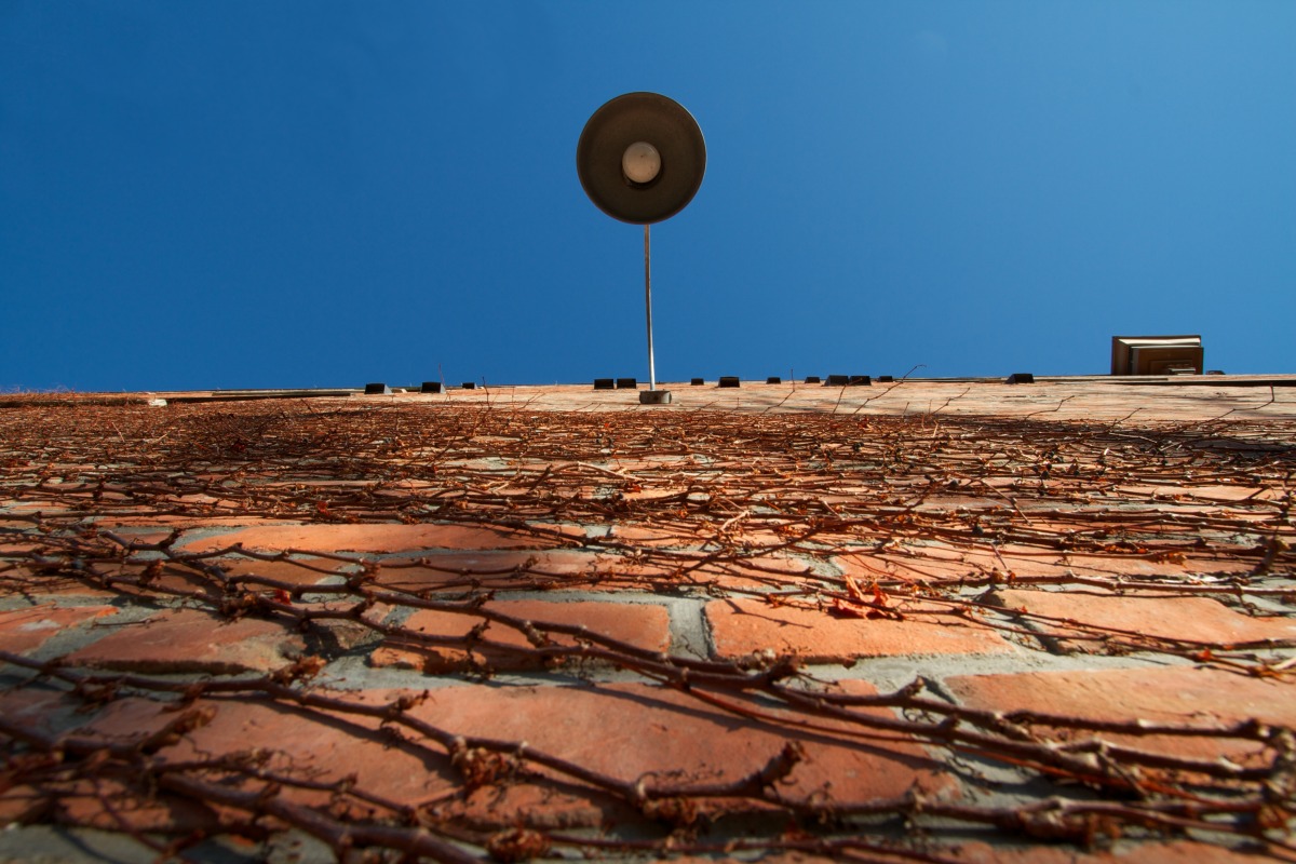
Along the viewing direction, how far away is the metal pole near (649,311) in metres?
2.12 m.
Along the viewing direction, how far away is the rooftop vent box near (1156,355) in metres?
3.85 m.
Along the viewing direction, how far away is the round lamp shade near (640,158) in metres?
2.07 m.
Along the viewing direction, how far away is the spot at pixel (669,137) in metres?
2.06 m.
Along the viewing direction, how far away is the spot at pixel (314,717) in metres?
0.55 m.
